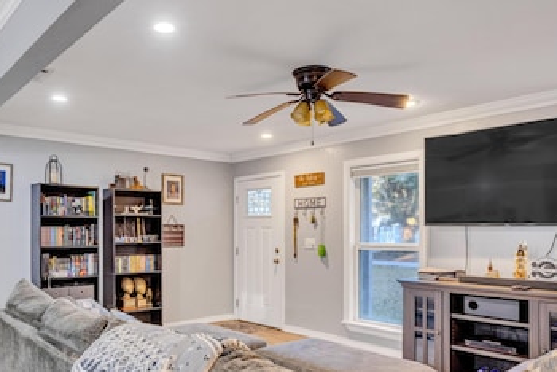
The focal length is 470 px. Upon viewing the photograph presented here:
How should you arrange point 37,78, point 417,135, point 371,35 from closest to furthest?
point 371,35, point 37,78, point 417,135

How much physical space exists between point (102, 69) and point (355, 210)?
306cm

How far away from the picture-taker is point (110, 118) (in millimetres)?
4492

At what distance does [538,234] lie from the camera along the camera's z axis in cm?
393

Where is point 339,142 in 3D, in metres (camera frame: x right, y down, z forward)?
(0.66, -0.45, 5.33)

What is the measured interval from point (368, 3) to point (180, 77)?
4.75ft

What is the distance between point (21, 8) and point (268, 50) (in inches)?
52.1

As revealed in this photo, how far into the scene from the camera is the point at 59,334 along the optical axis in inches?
74.3

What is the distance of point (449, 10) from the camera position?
2.48m

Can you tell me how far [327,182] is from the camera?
214 inches

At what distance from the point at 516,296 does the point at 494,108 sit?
161 cm

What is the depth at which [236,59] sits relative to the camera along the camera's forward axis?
3.01 metres

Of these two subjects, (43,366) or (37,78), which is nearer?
(43,366)

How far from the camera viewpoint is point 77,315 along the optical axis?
6.31 ft

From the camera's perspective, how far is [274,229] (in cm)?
601

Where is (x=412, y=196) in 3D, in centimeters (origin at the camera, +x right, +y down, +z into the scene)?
(131, 12, 479)

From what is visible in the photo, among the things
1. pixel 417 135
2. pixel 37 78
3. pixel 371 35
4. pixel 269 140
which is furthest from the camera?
pixel 269 140

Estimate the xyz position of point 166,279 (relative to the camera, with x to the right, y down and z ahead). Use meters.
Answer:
(-1.43, 1.19, 5.82)

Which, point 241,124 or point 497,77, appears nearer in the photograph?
point 497,77

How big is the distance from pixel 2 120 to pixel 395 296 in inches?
168

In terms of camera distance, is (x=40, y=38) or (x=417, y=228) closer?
(x=40, y=38)

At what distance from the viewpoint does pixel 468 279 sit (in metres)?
3.92

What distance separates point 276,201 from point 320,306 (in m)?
1.43
